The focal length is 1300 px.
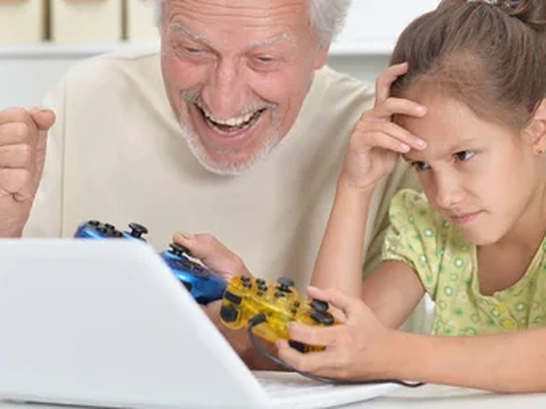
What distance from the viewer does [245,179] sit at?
1631 mm

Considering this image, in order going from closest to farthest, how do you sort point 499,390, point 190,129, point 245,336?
point 499,390 < point 245,336 < point 190,129

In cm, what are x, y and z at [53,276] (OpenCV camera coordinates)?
(-13, 4, 77)

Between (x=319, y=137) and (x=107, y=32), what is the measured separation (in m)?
0.78

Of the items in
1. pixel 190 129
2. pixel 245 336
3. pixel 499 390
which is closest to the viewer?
pixel 499 390

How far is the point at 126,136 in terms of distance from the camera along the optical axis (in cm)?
167

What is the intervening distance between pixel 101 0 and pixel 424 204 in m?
1.04

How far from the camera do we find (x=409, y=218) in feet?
4.65

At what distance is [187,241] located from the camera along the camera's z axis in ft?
4.02

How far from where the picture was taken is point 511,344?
3.30 ft

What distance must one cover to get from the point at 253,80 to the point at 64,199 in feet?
1.25

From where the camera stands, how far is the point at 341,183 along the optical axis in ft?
4.56

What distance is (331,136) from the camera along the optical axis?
5.41 feet

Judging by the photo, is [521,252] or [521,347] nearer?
[521,347]

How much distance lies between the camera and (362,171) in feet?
4.47

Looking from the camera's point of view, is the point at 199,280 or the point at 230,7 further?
the point at 230,7

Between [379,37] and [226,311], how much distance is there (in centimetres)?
151

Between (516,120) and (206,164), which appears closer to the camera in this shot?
(516,120)

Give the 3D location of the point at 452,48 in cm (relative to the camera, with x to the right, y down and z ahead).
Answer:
(18, -16, 129)

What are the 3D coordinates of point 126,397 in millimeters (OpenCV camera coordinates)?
(-100, 131, 887)

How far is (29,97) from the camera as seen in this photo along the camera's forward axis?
7.73ft

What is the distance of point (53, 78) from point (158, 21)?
0.89 m

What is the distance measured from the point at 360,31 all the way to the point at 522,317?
112 centimetres
